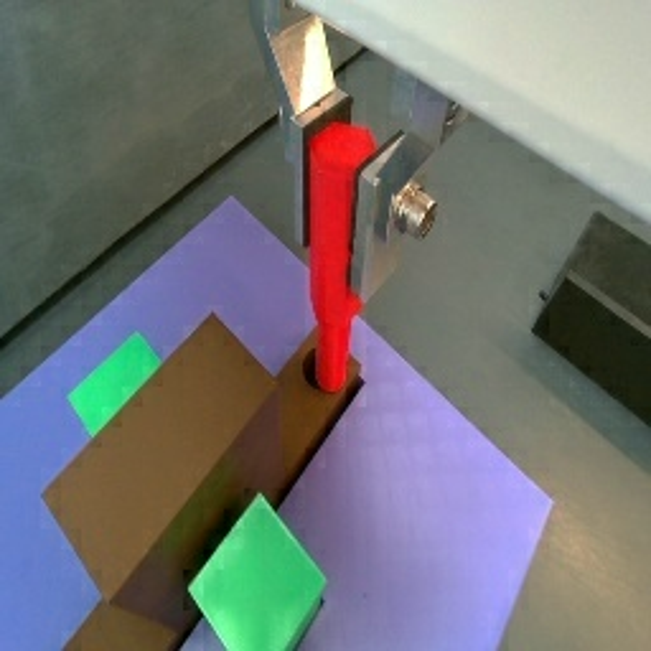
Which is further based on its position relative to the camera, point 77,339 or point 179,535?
point 77,339

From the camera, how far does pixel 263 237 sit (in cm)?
25.2

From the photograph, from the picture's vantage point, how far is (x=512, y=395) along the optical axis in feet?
0.90

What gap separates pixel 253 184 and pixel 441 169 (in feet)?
0.58

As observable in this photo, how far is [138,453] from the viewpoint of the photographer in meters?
0.11

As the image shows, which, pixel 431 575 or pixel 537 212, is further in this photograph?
pixel 537 212

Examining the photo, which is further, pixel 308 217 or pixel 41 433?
pixel 41 433

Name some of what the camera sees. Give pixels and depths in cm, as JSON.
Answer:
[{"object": "brown bar", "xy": [191, 471], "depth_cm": 10.7}, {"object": "lavender board", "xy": [431, 497], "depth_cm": 18.7}]

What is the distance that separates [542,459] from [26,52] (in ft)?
1.31

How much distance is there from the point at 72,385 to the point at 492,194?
1.140ft

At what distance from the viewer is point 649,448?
0.26m

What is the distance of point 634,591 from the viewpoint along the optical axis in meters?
0.22

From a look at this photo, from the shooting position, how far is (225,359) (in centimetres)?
12.2

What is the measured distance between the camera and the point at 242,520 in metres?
0.12

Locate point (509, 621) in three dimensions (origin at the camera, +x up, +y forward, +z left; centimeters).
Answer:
(-12.0, 21.4, -10.4)

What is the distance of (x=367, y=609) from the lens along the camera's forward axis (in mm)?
165

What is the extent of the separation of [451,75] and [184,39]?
0.33 m

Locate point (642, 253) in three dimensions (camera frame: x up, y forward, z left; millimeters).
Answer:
(42, 295, -243)
